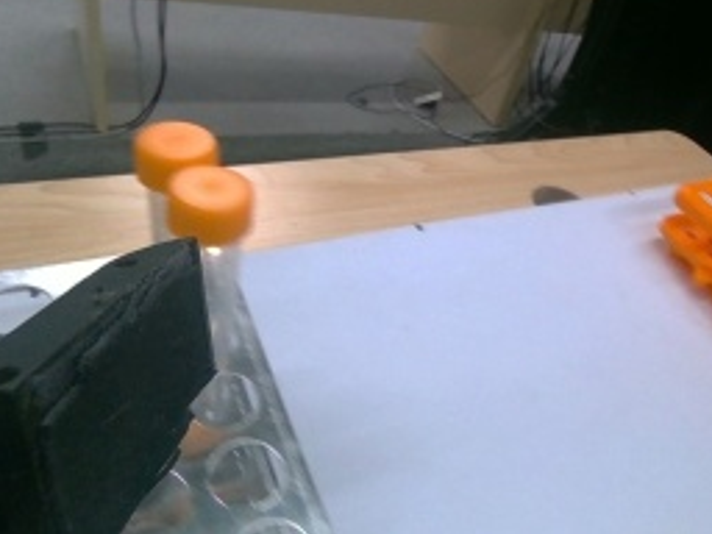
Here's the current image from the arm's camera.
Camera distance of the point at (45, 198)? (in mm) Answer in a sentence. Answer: Measured from the camera, the point at (45, 198) is 360 mm away.
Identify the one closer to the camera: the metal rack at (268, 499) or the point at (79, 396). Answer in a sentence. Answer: Weighing the metal rack at (268, 499) against the point at (79, 396) for camera distance, the nearer is the point at (79, 396).
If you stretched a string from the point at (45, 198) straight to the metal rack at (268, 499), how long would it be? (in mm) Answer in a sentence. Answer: Between the point at (45, 198) and the metal rack at (268, 499), the distance is 268 mm.
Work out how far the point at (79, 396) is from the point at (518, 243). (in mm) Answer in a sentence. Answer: The distance from the point at (79, 396) to the point at (518, 243) is 337 mm.
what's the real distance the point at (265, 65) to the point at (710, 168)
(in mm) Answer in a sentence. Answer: The distance from the point at (265, 65) to the point at (710, 168) is 1642 mm.
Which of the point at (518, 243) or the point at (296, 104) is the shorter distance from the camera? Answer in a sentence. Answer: In this photo, of the point at (518, 243) and the point at (296, 104), the one closer to the camera is the point at (518, 243).
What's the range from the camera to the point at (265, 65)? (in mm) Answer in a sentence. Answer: The point at (265, 65) lies at roughly 1967 mm from the camera.
